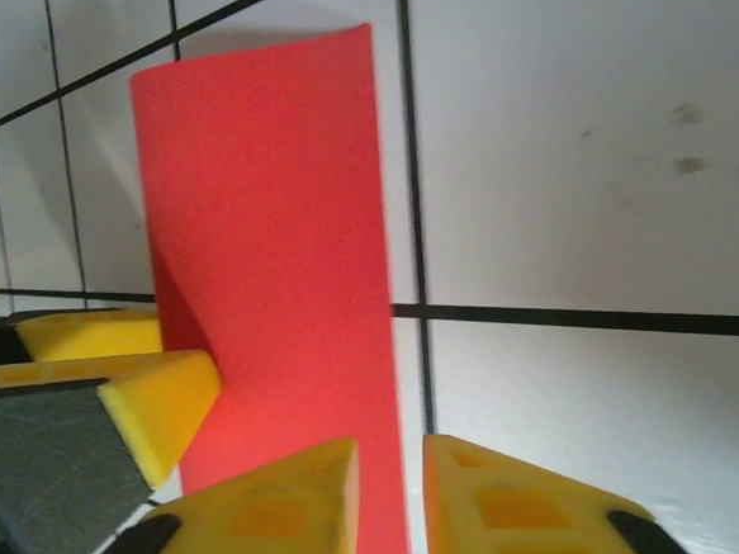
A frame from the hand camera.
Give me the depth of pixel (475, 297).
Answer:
About 12.8cm.
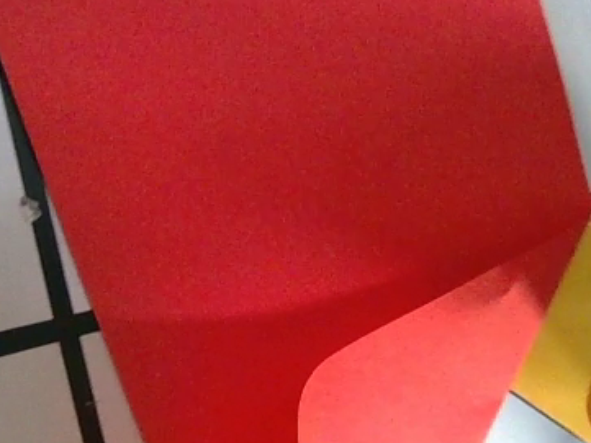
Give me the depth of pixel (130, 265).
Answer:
About 11.7cm.
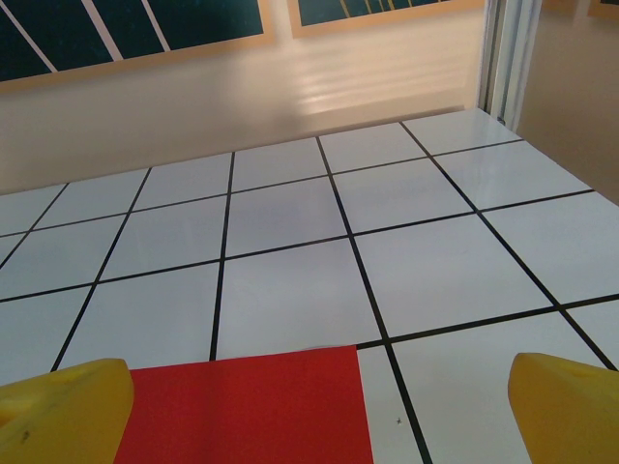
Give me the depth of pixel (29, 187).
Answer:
About 48.0cm.
